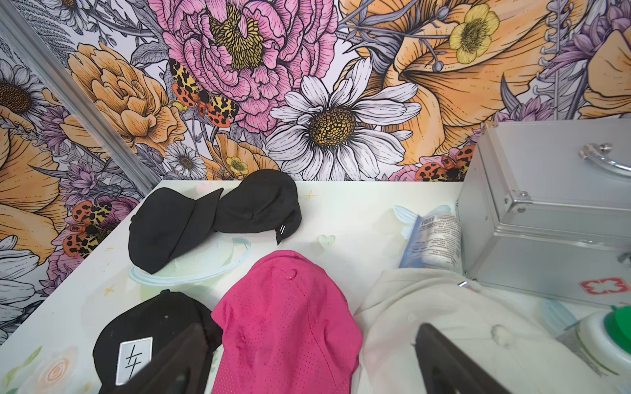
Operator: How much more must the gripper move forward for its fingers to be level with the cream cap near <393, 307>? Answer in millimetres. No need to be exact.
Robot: 106mm.
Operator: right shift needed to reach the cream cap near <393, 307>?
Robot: Yes.
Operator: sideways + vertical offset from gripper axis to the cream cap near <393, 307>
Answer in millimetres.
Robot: Right: 89mm; down: 111mm.
